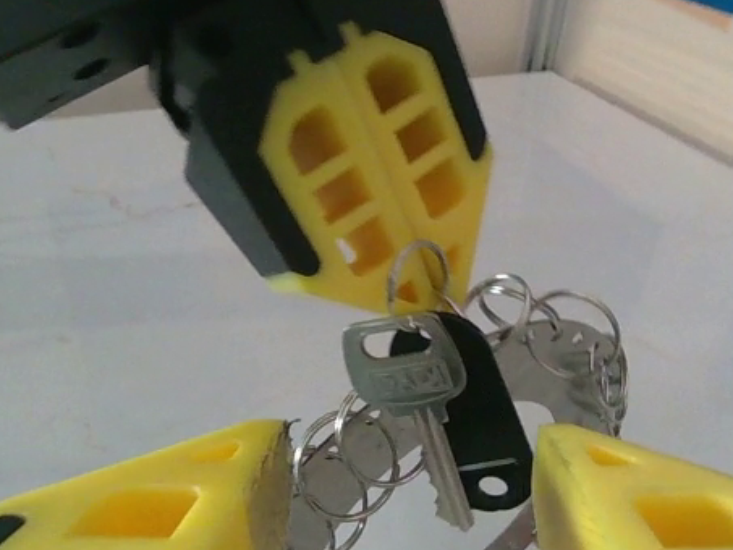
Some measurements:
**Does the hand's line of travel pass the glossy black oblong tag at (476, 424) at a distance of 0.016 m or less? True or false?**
false

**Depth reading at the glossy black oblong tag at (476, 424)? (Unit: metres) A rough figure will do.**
It's 0.13 m away.

